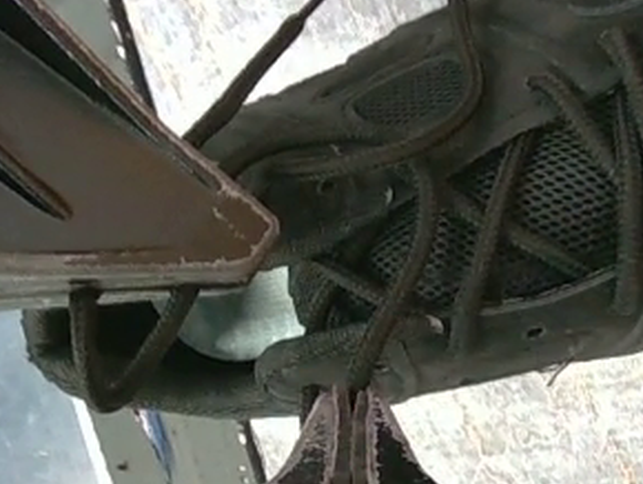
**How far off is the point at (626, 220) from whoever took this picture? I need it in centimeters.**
~14.7 centimeters.

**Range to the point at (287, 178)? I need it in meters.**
~0.180 meters.

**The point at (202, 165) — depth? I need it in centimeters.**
~15.6 centimeters.

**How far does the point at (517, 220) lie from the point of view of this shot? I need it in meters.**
~0.158 meters.

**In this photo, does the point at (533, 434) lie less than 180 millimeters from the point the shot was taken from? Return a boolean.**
False

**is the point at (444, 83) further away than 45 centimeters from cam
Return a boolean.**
False

